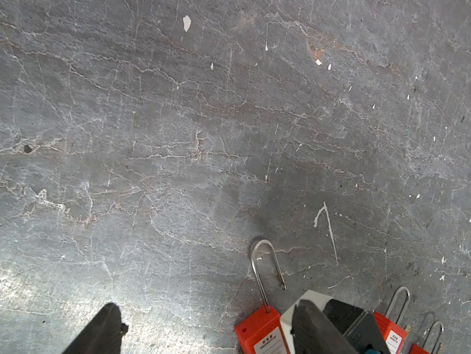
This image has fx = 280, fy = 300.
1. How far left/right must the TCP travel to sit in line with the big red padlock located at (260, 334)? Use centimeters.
4.6 cm to the right, roughly.
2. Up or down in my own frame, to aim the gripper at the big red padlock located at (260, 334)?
It's down.
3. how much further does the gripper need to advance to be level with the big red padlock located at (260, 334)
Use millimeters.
89 mm more.
